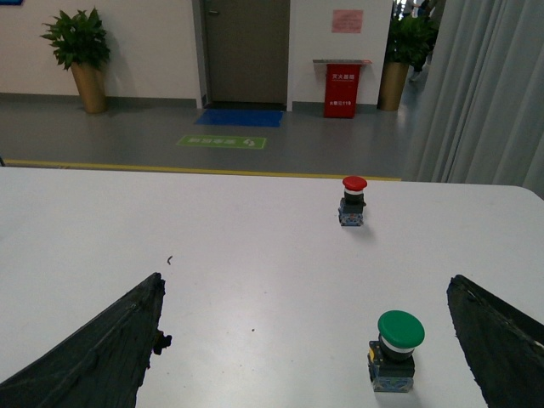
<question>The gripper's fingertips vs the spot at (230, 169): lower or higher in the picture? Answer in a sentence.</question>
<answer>In the picture, the gripper's fingertips appear lower than the spot at (230, 169).</answer>
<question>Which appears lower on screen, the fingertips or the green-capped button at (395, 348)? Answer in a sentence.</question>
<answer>The green-capped button at (395, 348) is lower in the picture.</answer>
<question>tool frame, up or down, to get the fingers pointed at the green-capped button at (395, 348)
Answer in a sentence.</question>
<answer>For pointing at the green-capped button at (395, 348), the required vertical shift in the gripper's own frame is down.</answer>
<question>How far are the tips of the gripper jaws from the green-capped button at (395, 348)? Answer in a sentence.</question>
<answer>The green-capped button at (395, 348) is located 21.5cm from the end effector's fingertips.</answer>
